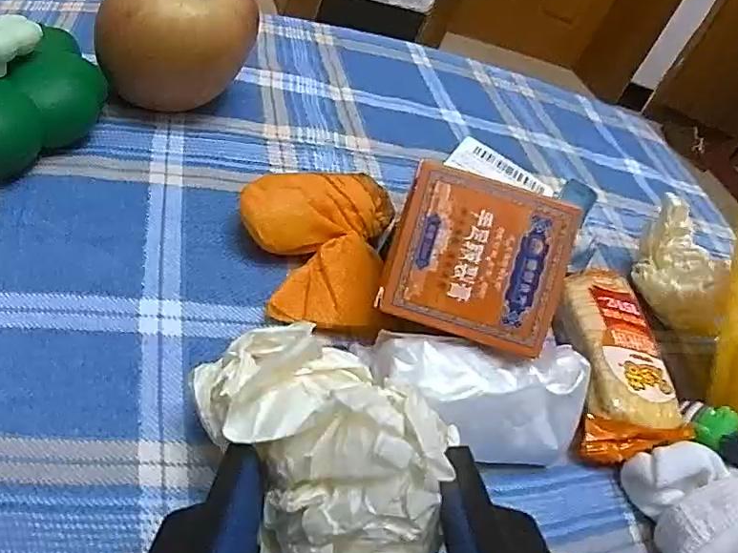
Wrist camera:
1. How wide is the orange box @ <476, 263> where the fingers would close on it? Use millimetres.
49 millimetres
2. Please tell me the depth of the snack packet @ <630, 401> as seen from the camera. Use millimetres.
183 millimetres
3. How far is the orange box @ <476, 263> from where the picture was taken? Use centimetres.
15.6 centimetres
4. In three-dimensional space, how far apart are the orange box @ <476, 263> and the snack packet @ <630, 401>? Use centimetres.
7.9 centimetres
